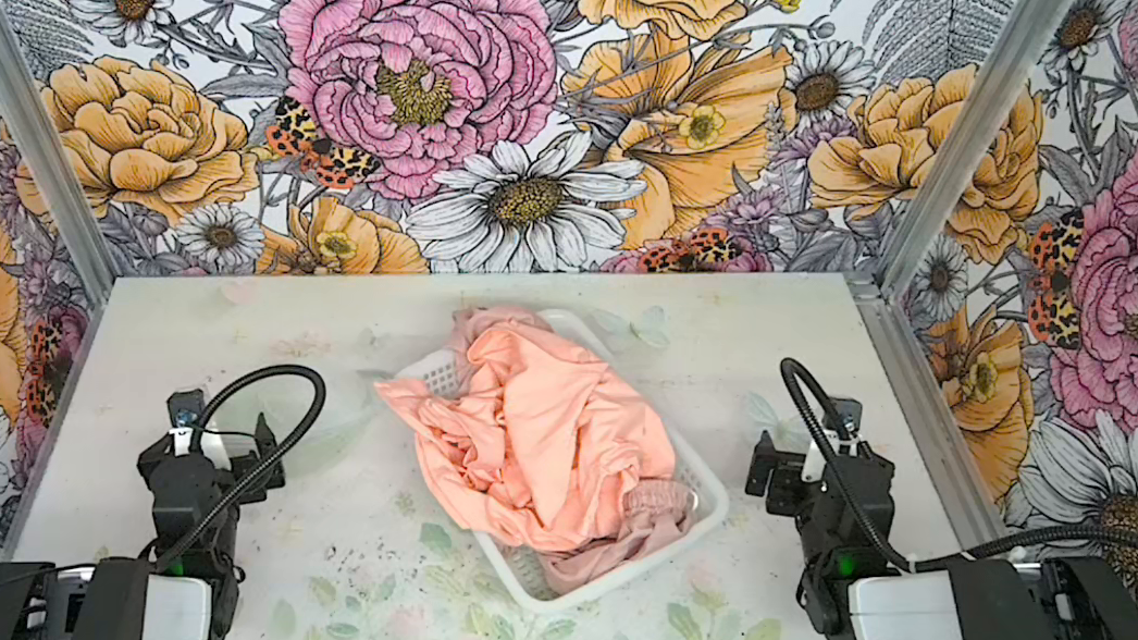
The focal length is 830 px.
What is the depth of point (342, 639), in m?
0.891
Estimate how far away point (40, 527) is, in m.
0.987
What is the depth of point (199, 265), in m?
1.265
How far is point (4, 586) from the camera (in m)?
0.492
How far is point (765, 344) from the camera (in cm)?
116.8
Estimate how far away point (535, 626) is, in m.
0.903
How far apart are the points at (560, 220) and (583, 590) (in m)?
0.572
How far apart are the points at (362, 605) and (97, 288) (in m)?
0.671
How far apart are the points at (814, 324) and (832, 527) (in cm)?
50.9
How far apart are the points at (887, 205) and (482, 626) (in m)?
0.828
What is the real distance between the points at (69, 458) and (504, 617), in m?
0.589
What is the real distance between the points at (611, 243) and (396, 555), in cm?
57.6
